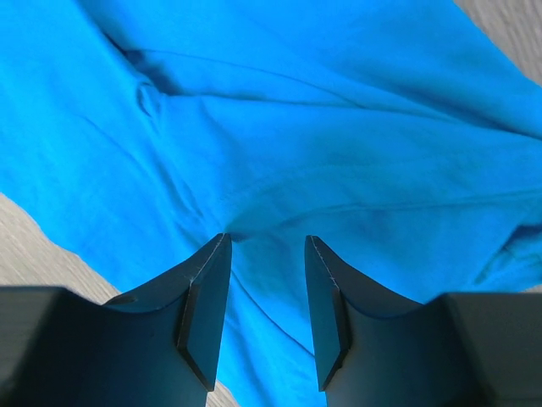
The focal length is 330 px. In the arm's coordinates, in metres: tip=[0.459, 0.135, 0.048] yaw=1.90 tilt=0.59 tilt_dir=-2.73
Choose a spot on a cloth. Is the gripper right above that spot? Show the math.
Cloth: at (369, 126)
Going straight down, the gripper lands at: (268, 229)
Offset right in the image ≈ 0.046 m
Offset up in the image ≈ 0.051 m
Image right, in the arm's axes = (cos(yaw), sin(yaw)) = (cos(1.90), sin(1.90)) = (-0.323, 0.946)
Image up, in the arm's axes = (-sin(yaw), cos(yaw)) = (-0.946, -0.323)
Move = offset right × image right + offset up × image up = 0.046 × (-0.323, 0.946) + 0.051 × (-0.946, -0.323) = (-0.063, 0.027) m
Target = tip + move = (0.459, 0.135) + (-0.063, 0.027) = (0.396, 0.162) m
Length of the move = √((-0.063)² + 0.027²) = 0.069 m
Lined up (within 0.02 m)? 0.069 ≥ 0.02, so no
